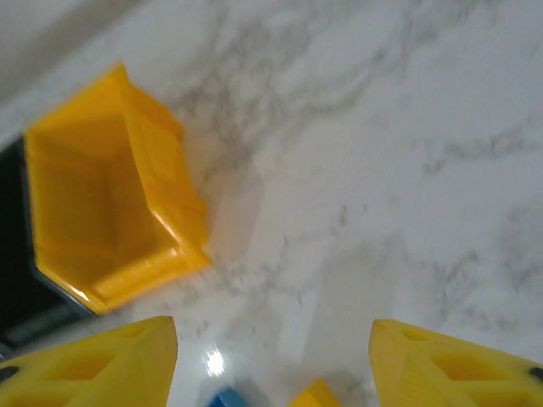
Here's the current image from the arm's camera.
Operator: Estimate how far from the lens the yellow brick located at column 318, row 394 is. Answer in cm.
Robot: 22.0 cm
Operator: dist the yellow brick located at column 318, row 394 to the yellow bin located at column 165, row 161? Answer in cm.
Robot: 21.1 cm
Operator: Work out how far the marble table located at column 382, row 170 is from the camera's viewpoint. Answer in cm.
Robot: 25.6 cm
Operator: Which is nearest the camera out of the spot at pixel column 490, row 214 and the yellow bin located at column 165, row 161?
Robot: the spot at pixel column 490, row 214
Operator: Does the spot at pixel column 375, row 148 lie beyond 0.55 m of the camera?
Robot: no
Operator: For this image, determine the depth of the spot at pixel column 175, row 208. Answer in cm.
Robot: 25.2 cm
